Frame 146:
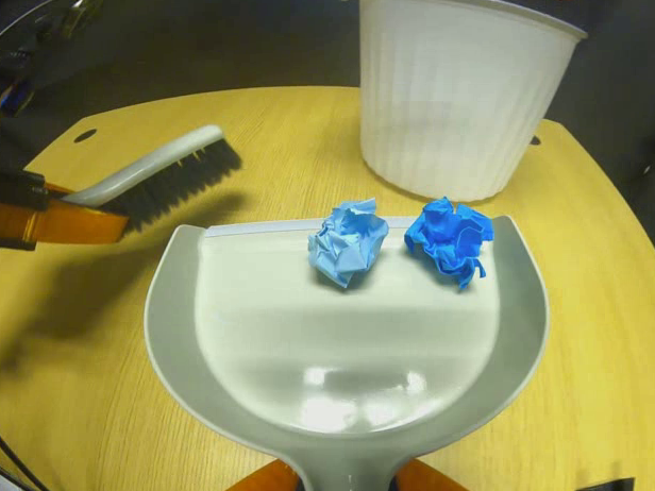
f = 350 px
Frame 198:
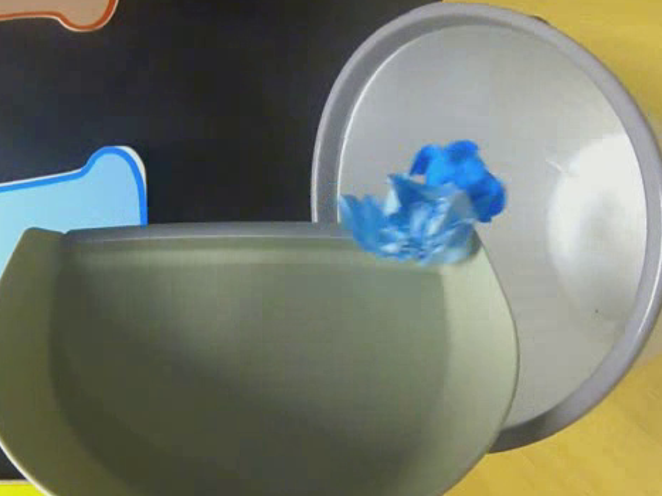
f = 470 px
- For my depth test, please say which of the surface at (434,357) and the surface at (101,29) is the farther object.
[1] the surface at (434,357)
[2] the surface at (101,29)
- 2
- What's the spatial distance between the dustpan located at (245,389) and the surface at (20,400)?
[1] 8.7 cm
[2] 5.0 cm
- 1
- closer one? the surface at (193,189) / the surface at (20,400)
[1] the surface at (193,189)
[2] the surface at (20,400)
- 2
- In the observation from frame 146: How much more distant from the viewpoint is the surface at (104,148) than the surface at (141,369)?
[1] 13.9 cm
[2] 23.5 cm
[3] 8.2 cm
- 2
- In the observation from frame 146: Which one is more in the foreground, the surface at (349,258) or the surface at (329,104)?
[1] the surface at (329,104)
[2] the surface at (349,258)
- 2
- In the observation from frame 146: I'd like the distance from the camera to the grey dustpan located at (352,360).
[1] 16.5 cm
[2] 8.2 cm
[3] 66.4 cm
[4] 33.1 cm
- 1
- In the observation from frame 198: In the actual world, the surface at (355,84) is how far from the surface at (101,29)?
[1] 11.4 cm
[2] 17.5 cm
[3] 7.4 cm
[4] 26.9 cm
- 4
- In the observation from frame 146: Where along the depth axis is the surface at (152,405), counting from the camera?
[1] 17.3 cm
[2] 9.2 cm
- 1
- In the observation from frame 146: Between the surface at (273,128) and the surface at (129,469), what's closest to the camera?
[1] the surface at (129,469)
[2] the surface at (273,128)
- 1
